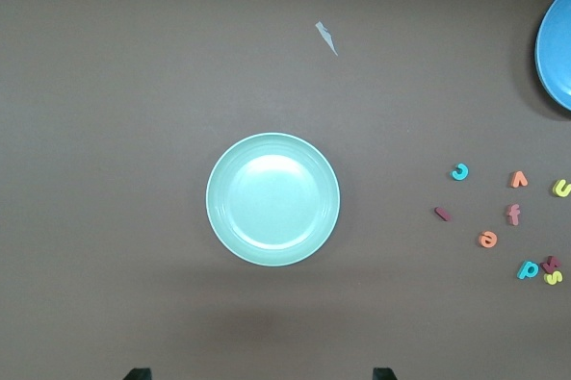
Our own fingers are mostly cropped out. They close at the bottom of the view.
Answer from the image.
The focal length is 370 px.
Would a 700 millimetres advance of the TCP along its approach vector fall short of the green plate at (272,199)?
No

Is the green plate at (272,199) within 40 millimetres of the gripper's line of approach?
No

